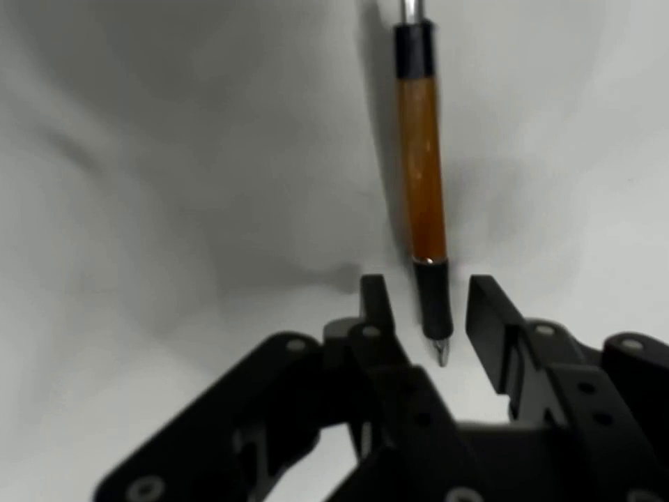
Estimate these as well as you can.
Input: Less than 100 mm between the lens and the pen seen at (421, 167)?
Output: No
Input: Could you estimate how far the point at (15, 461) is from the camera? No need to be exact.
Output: 197 mm
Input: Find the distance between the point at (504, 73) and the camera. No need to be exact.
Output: 168 mm
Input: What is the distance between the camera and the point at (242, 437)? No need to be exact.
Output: 93 mm
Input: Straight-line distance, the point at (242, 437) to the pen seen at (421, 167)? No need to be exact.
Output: 103 mm
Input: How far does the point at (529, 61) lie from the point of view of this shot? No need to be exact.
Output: 168 mm
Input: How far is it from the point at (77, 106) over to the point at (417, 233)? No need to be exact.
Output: 113 mm
